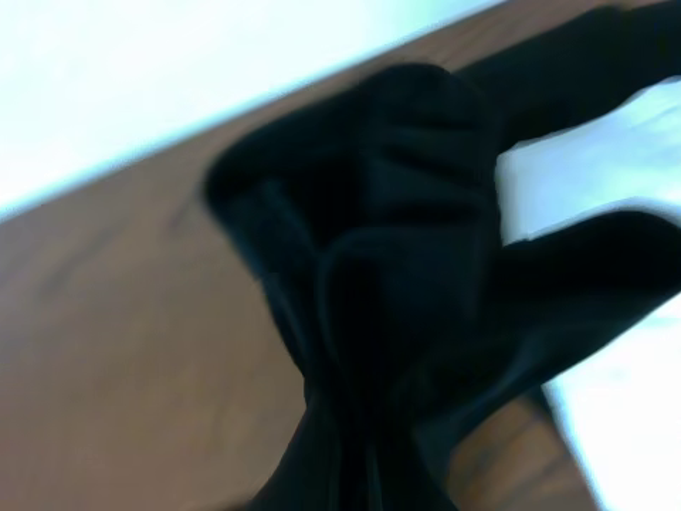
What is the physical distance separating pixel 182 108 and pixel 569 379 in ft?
1.200

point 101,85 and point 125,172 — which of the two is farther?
point 125,172

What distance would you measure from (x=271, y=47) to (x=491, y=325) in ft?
0.895

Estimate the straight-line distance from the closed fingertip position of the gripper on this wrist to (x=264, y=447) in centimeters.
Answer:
23.9

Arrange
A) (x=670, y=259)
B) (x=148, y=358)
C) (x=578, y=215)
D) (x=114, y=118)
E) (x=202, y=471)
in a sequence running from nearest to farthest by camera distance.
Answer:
(x=670, y=259) < (x=578, y=215) < (x=202, y=471) < (x=148, y=358) < (x=114, y=118)

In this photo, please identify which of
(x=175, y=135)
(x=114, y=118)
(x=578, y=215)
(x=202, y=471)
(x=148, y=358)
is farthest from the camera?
(x=175, y=135)

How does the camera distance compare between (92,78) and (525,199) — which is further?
(92,78)

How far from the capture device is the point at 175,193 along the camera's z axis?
1.341 ft

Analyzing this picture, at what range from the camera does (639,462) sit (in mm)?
228

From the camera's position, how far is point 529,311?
0.258 meters

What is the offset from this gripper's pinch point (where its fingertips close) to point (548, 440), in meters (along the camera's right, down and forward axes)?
(0.115, 0.071, 0.162)

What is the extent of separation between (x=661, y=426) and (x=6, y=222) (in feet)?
1.862

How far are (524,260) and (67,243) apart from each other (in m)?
0.395

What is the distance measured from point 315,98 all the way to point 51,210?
281 mm

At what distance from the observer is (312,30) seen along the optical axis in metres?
0.362

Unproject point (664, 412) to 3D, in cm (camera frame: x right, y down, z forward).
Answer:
(16.9, 8.2, 23.2)

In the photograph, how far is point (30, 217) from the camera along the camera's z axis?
458 millimetres

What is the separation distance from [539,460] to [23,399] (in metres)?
0.397

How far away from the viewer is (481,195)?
0.294m

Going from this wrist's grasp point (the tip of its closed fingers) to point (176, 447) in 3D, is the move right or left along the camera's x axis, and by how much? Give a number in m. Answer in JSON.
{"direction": "left", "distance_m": 0.118}

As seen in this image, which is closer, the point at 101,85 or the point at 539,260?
the point at 539,260

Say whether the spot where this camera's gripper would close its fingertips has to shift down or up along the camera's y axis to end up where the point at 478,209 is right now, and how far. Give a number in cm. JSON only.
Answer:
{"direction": "up", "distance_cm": 6.3}

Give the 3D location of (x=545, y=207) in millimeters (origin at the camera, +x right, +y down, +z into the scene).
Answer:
(129, -30, 284)

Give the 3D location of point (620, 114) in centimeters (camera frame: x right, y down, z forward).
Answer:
(17.9, -9.0, 28.6)

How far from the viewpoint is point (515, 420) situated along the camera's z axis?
0.871 ft

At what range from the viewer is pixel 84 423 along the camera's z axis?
35.9cm

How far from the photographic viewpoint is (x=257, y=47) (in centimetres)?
36.6
